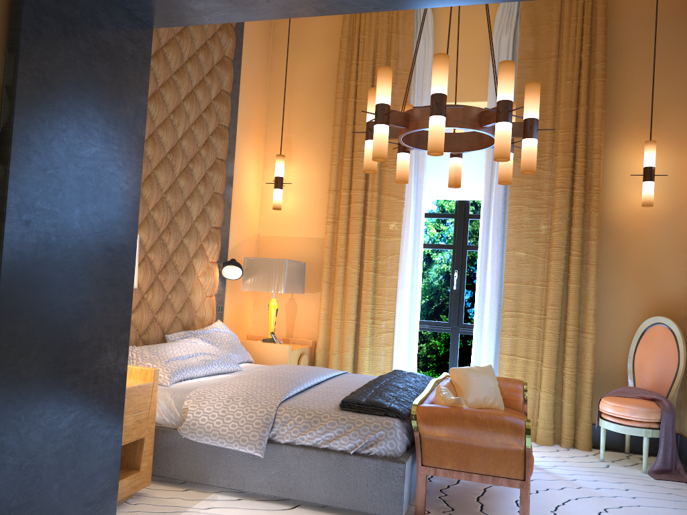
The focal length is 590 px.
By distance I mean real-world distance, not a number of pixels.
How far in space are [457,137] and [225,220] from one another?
7.50 ft

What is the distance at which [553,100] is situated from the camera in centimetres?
513

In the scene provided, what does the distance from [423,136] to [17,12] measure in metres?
2.68

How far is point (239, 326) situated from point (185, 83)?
2.35 m

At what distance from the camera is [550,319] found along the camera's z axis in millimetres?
4984

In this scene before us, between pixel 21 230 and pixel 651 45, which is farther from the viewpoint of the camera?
pixel 651 45

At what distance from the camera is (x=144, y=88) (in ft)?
7.05

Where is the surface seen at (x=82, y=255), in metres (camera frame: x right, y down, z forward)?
(-0.83, -0.05, 1.89)

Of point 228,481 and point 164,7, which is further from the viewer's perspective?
point 228,481

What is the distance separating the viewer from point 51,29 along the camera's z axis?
1720 millimetres

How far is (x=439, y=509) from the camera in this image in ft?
10.9

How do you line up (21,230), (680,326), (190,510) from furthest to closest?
(680,326) > (190,510) > (21,230)

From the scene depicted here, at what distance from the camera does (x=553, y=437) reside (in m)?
4.97

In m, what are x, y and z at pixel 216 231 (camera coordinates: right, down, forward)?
(-1.08, -0.33, 5.04)

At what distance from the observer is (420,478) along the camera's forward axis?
3.17m

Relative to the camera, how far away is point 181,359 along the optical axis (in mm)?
3942

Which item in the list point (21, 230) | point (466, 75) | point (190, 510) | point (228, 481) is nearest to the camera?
point (21, 230)

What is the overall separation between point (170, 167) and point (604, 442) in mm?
3866

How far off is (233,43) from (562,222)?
3195 millimetres

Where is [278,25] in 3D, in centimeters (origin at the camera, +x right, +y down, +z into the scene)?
(-67, -251, 609)

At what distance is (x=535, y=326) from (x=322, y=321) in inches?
75.0

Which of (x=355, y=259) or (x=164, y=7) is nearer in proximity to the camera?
(x=164, y=7)

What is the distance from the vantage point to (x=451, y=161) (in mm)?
4063
